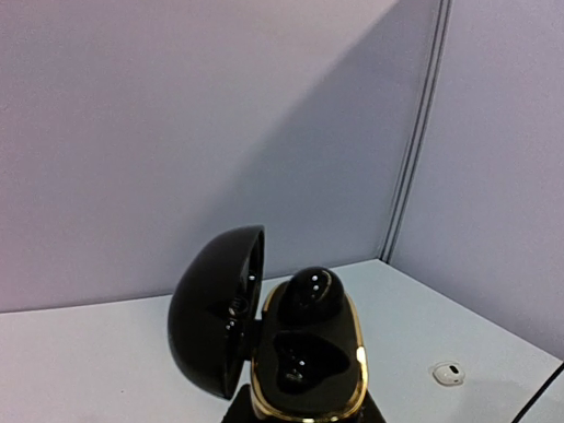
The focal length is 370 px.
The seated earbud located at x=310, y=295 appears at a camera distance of 0.076 m.
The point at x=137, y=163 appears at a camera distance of 0.544 m.
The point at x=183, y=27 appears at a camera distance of 0.509 m.
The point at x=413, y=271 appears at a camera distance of 0.999 m.
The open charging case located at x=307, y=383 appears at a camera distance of 0.063 m.
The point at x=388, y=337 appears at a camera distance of 0.646 m.
